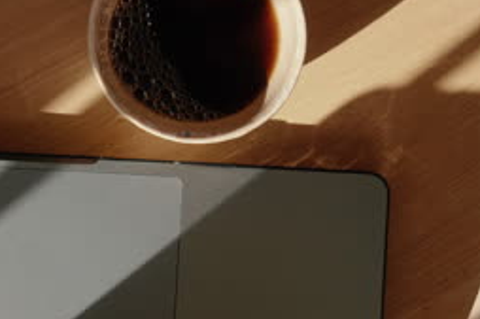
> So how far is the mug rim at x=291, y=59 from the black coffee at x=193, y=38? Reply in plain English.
Straight-line distance, the mug rim at x=291, y=59 to the black coffee at x=193, y=38: 4.3 cm.
